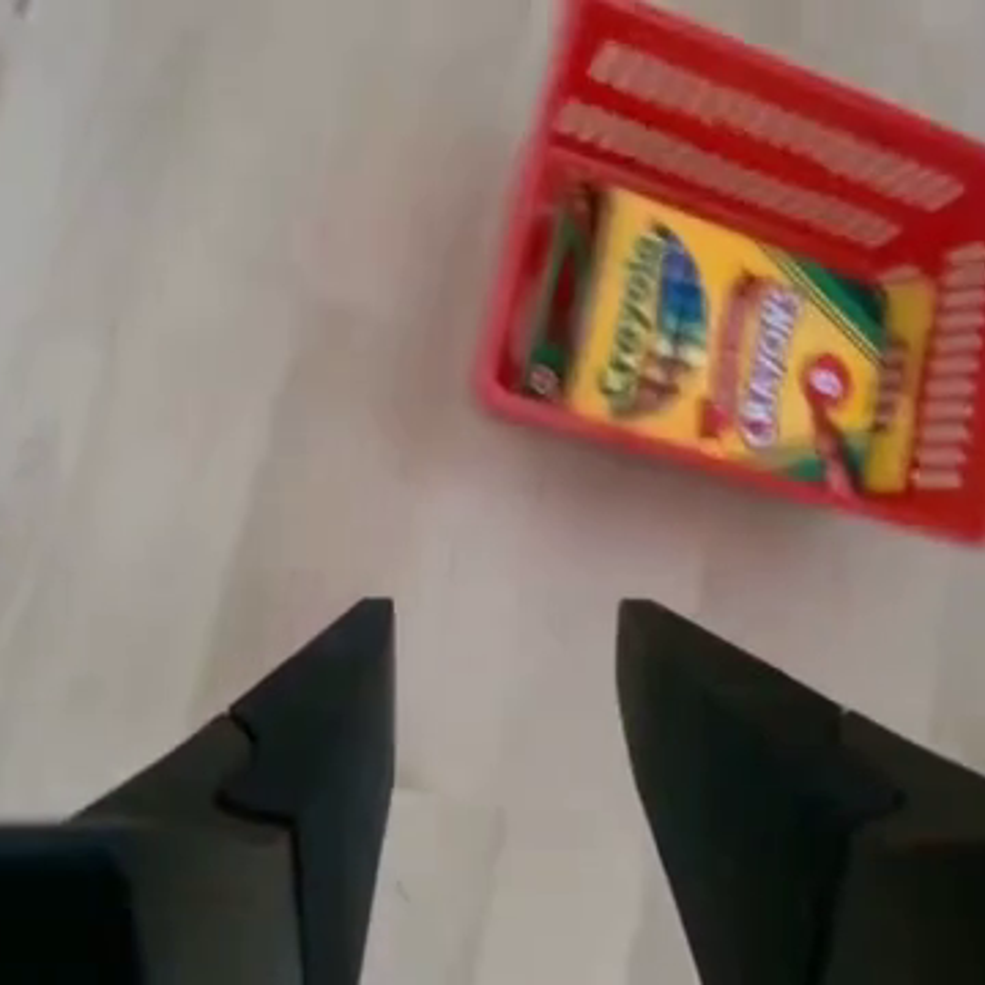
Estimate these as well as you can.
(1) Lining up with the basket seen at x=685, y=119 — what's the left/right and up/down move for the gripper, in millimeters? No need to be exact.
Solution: right by 60mm; up by 65mm
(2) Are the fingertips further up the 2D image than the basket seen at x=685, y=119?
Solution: no
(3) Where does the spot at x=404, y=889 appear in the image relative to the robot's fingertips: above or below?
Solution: below
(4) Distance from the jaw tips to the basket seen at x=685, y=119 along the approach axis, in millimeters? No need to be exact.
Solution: roughly 177mm
